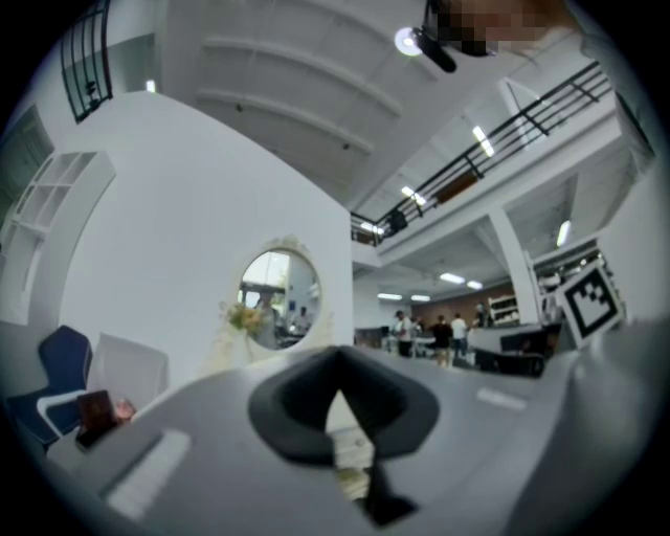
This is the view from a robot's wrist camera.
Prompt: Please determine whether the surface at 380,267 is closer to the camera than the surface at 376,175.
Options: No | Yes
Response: Yes

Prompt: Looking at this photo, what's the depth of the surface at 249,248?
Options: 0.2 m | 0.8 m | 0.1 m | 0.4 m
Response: 0.8 m

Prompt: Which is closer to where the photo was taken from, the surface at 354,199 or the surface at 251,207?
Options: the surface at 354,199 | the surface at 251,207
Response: the surface at 251,207

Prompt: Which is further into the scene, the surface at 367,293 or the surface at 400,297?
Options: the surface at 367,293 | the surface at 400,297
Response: the surface at 400,297

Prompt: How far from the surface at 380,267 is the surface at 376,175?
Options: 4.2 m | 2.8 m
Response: 2.8 m

